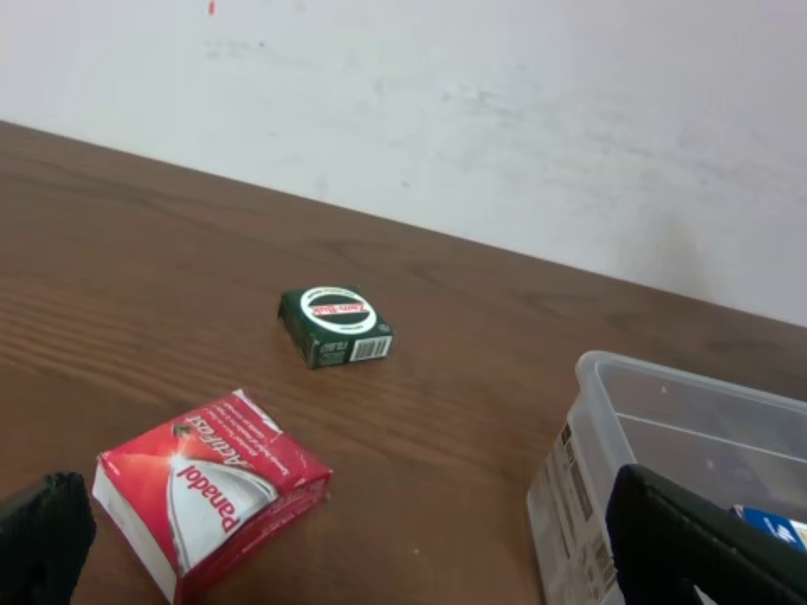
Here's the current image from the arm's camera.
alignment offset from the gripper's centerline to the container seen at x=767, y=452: 24 cm right, then 13 cm down
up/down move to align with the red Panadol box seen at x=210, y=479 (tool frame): 10 cm down
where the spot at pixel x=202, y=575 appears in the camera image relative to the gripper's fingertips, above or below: below
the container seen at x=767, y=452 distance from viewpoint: 30 cm
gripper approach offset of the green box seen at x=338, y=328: 26 cm
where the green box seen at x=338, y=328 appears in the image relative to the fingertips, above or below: above
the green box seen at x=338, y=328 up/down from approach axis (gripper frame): 11 cm down
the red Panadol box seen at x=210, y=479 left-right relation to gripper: left
